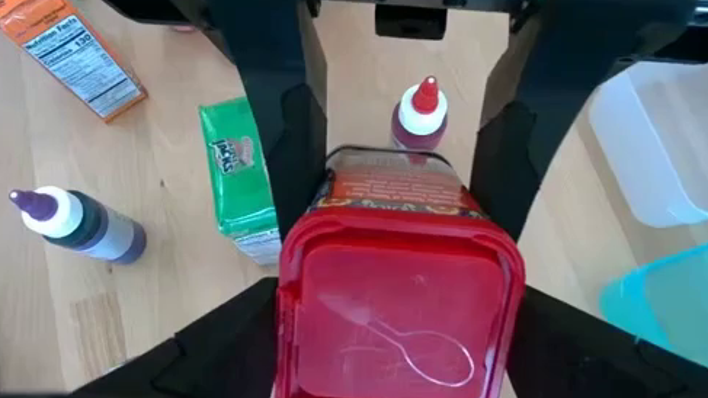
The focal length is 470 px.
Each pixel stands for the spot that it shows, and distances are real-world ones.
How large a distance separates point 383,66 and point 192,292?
0.235 meters

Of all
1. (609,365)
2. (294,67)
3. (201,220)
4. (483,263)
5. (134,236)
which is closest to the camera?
(609,365)

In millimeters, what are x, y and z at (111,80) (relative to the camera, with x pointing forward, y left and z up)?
(349, 179, 87)

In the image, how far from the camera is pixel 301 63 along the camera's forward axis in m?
0.107

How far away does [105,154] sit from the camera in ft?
1.232

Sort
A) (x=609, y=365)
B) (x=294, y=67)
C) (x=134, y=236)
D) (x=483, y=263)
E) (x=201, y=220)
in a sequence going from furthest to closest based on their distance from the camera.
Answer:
1. (x=201, y=220)
2. (x=134, y=236)
3. (x=294, y=67)
4. (x=483, y=263)
5. (x=609, y=365)

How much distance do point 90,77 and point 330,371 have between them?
32.6 centimetres

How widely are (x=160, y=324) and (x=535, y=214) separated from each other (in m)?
0.290

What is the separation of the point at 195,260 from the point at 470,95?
253mm

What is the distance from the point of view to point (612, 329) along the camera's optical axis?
78 mm

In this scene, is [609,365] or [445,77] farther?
[445,77]

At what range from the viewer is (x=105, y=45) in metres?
0.321

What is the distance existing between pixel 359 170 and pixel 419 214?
0.100 ft

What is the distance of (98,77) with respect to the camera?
33.8 cm

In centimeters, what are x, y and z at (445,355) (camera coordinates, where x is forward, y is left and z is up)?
(9.1, -1.8, -3.1)

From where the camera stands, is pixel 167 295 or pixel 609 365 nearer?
pixel 609 365

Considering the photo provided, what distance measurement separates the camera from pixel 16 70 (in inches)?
15.70

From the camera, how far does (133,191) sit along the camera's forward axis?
366 millimetres

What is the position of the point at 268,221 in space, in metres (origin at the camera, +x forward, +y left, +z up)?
(0.239, 0.043, -0.012)

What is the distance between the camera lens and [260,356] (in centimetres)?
8.6

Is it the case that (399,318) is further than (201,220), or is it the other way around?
(201,220)

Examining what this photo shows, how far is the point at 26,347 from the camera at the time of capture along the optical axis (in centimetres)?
33.3

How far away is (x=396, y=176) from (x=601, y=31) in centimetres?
5.2
